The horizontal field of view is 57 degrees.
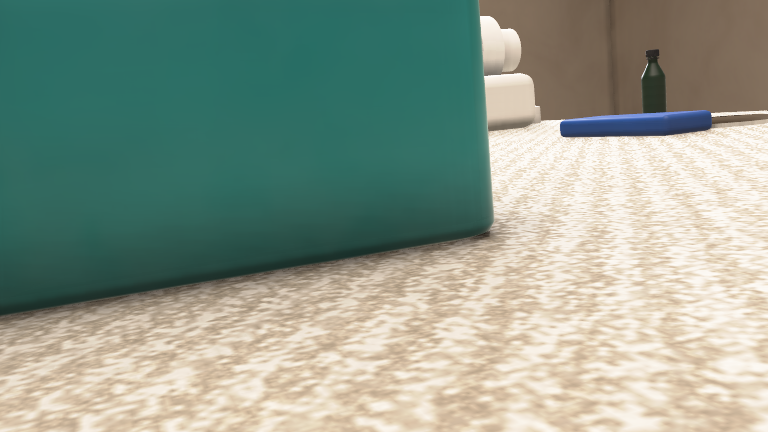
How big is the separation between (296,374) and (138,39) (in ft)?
0.528

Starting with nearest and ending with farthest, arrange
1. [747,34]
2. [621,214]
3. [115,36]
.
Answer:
[115,36]
[621,214]
[747,34]

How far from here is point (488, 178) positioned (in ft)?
1.118

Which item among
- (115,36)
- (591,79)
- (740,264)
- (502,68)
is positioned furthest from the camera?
(591,79)

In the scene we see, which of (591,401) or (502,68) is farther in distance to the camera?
(502,68)

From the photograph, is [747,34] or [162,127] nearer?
[162,127]

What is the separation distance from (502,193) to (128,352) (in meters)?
0.336

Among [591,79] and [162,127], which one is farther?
[591,79]

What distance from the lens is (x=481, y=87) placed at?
1.096 feet

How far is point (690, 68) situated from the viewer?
3.814 m

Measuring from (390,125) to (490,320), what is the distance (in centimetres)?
13.1

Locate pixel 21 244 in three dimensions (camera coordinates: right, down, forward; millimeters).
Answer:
(-136, 11, 266)

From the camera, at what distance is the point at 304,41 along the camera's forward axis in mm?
297

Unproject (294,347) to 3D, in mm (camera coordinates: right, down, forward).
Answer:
(-25, 37, 201)

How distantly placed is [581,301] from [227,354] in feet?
0.353

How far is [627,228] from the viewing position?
1.081ft

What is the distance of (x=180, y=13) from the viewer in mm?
278

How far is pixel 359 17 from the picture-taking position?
30.5cm

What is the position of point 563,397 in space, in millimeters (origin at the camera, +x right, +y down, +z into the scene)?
(38, 38, 150)

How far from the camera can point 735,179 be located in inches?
18.14

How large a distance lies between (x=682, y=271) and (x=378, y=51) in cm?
15.3

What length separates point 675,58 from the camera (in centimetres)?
390.2
